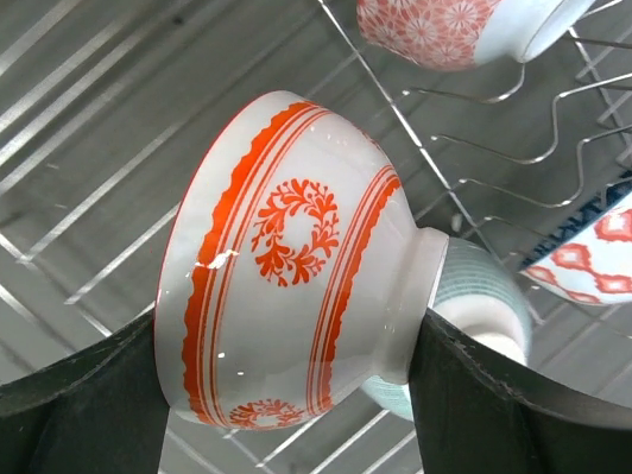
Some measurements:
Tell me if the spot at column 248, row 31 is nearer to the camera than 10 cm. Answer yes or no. no
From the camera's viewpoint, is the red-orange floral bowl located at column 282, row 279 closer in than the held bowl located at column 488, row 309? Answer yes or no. yes
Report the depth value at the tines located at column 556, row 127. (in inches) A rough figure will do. 12 in
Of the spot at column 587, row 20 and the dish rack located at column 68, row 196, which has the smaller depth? the dish rack located at column 68, row 196
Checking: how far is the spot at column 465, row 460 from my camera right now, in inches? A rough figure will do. 4 in
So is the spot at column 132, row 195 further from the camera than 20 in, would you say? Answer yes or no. no
